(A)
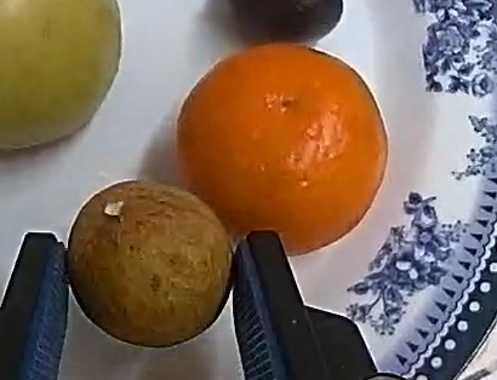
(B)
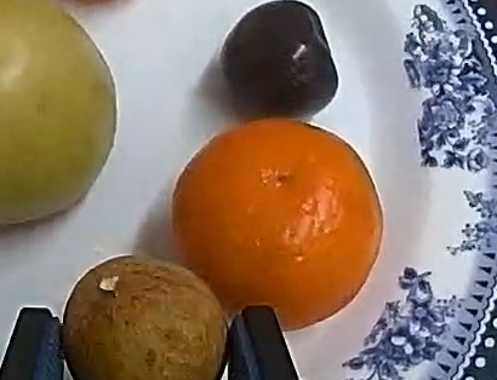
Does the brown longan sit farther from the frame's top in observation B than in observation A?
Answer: yes
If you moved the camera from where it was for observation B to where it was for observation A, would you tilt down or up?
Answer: down
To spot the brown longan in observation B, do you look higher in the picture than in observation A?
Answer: no
